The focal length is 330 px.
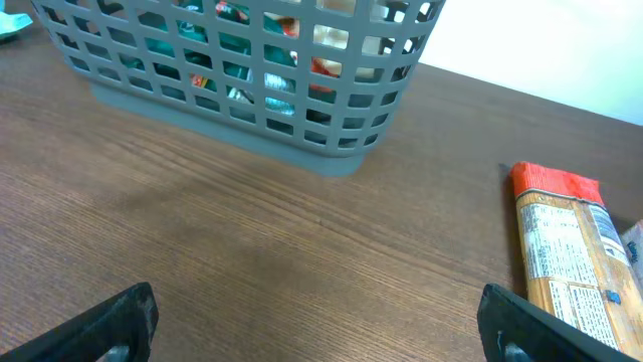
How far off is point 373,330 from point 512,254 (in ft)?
0.520

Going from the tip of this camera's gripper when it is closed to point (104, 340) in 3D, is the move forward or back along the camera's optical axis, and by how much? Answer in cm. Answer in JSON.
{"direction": "back", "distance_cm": 2.2}

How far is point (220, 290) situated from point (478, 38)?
533mm

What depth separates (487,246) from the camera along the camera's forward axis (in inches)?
11.79

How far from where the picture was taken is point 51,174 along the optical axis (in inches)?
11.46

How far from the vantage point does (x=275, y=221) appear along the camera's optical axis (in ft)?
0.945

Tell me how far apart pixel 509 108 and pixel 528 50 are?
9.9 centimetres

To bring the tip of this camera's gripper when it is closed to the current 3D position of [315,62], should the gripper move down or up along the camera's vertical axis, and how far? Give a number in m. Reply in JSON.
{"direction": "up", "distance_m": 0.124}

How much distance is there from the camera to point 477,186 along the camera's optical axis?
0.358 metres

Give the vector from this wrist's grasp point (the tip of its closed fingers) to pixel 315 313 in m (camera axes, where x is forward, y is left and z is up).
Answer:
(0.140, 0.002, -0.061)

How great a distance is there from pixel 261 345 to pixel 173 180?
17.3 centimetres

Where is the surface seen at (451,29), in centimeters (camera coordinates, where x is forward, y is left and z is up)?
(52.7, -21.6, 24.4)

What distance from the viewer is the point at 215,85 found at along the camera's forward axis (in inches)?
11.70

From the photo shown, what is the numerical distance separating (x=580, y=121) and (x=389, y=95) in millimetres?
419

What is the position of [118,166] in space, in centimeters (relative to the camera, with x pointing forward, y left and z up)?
(30.9, 19.1, 1.3)

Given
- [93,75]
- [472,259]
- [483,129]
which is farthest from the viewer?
[483,129]

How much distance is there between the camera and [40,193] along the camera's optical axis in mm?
276

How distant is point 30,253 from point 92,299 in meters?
0.065

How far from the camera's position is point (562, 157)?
42.3cm

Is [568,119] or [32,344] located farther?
[568,119]

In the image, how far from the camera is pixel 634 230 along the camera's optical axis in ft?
0.985

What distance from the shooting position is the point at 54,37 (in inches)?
12.40

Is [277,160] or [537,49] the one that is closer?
[277,160]

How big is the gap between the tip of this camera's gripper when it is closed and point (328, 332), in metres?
0.149

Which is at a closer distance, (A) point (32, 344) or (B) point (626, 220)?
(A) point (32, 344)

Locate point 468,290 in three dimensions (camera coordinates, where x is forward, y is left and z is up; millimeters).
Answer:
(264, -122, -90)

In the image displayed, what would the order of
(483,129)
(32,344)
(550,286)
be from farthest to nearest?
(483,129), (550,286), (32,344)
